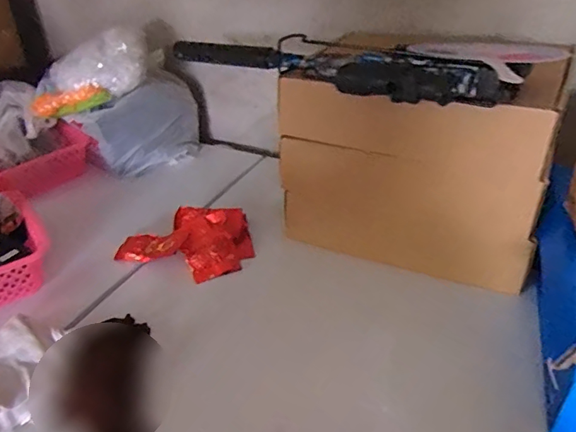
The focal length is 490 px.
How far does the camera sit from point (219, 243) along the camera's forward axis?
71.8 centimetres

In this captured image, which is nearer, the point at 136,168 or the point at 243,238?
the point at 243,238

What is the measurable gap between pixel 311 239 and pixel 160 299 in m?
0.241

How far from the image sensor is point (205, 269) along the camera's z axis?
0.687 m

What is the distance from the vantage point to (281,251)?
72.5cm

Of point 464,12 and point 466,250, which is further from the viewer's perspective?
point 464,12

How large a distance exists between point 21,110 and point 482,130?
2.751 ft

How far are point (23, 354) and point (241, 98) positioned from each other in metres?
0.684

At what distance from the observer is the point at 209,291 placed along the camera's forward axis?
65.9cm

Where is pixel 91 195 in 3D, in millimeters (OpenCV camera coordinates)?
(-385, -39, 924)

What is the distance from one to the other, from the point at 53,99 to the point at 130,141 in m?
0.157

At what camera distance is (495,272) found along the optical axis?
0.652 m

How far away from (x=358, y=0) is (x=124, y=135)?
478 millimetres

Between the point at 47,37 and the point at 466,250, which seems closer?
the point at 466,250

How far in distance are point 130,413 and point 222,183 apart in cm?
47.6

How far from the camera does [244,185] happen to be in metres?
0.915

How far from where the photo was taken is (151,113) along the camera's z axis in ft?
3.083

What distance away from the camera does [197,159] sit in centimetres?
99.5

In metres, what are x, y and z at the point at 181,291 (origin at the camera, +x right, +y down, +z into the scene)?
(-0.148, 0.104, 0.663)

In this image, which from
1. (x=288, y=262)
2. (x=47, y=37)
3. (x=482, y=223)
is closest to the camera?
(x=482, y=223)

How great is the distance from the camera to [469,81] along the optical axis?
1.776ft

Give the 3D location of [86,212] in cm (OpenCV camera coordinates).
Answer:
(-38.3, -0.7, 89.3)

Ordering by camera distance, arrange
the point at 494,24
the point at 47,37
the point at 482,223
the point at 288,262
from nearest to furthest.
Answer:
the point at 482,223
the point at 288,262
the point at 494,24
the point at 47,37
